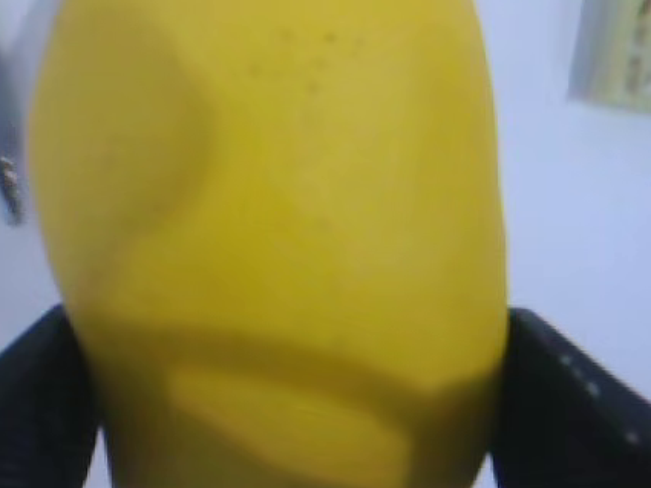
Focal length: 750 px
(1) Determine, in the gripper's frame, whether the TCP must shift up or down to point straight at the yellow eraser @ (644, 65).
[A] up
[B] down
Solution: A
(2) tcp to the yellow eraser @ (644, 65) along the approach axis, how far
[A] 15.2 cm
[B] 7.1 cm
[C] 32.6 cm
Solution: B
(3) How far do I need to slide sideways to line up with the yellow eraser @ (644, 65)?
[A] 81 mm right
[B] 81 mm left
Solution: A
